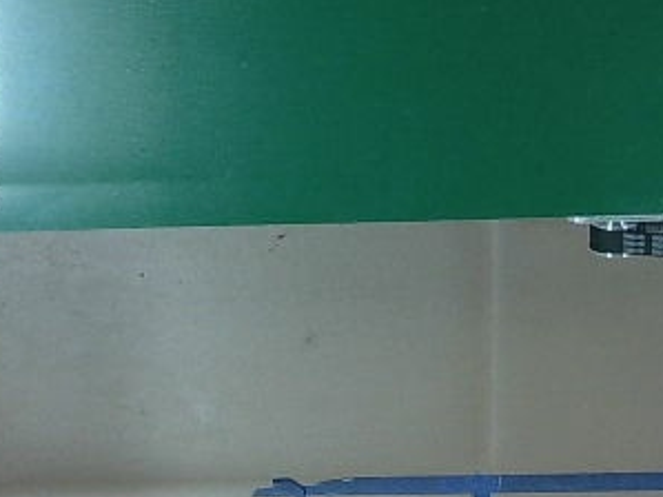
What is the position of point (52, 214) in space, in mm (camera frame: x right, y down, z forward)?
(-105, -13, 403)

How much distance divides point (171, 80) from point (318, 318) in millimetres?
152

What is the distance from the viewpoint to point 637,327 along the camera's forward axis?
0.476 m

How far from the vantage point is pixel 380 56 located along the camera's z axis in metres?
0.373

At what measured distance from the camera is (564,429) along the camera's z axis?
19.54 inches

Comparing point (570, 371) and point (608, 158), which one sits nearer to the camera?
point (608, 158)

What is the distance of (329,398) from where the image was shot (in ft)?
1.646

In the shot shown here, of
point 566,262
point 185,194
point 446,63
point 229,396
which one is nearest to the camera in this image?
point 446,63

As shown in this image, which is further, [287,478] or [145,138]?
[287,478]

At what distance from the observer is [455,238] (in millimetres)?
470

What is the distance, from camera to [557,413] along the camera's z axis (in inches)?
19.44

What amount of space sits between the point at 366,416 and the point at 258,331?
67mm

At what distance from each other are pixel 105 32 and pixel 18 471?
0.822 feet

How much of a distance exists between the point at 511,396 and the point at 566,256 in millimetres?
75

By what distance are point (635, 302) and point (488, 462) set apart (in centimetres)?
10.8

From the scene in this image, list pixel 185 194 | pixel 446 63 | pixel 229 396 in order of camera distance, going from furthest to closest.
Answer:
pixel 229 396
pixel 185 194
pixel 446 63

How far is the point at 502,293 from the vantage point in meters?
0.477

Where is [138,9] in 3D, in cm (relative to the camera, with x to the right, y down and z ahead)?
(-6.9, -8.6, 37.5)

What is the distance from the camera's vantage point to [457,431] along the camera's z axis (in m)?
0.502

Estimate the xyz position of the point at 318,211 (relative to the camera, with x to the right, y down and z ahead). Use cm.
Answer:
(-0.5, -1.4, 39.3)

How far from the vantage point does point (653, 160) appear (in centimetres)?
37.5

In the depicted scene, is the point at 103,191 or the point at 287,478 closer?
the point at 103,191

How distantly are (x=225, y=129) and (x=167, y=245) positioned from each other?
4.38 inches
